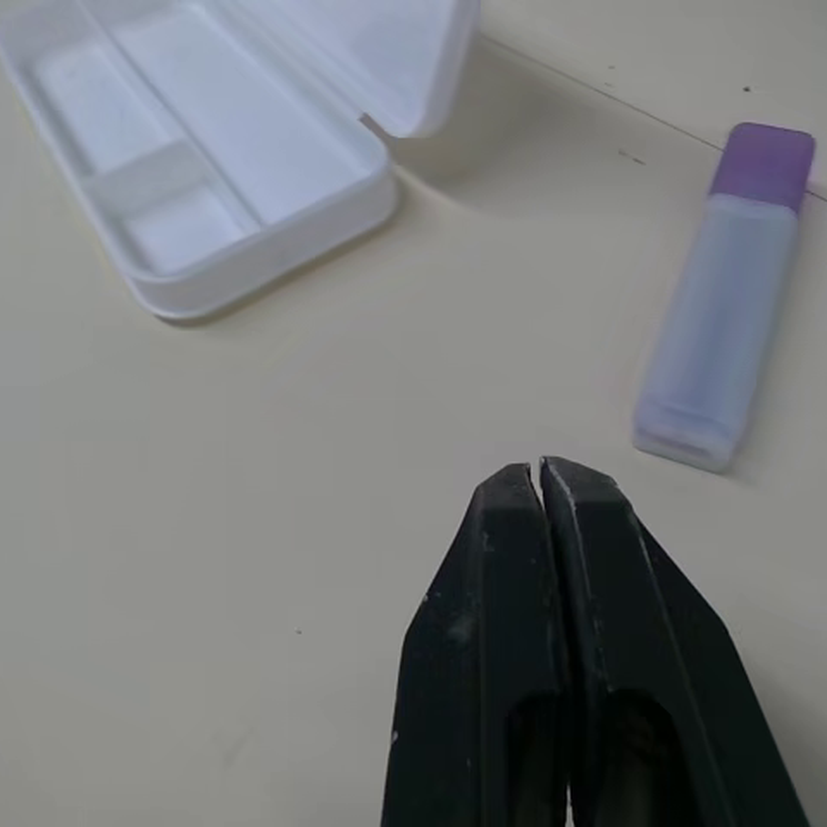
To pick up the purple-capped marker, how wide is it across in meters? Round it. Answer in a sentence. Side to side, the width of the purple-capped marker is about 0.03m.
